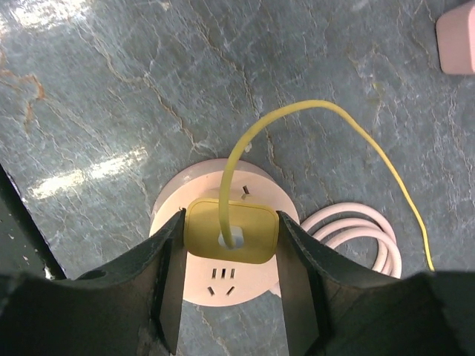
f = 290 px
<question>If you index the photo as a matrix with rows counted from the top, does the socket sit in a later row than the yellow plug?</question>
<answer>Yes.</answer>
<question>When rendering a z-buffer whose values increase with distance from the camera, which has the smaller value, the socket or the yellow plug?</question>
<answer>The yellow plug.</answer>
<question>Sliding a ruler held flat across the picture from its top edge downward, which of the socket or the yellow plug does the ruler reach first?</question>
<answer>The yellow plug.</answer>
